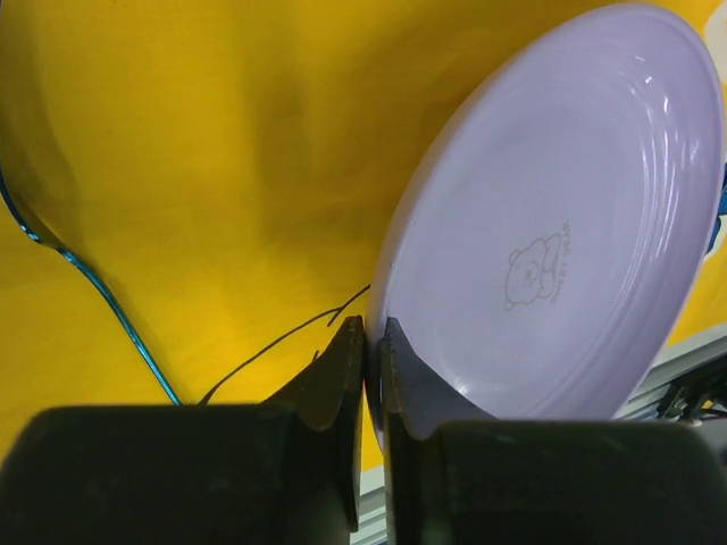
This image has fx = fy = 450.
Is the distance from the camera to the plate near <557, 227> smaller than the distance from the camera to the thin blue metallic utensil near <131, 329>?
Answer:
no
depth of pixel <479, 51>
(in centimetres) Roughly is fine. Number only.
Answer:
15
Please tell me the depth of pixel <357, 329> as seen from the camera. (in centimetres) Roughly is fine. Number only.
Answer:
13
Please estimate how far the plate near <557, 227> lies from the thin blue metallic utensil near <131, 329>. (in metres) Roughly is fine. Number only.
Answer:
0.17
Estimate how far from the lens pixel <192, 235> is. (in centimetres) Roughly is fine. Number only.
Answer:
15
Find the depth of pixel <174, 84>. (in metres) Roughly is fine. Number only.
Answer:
0.12
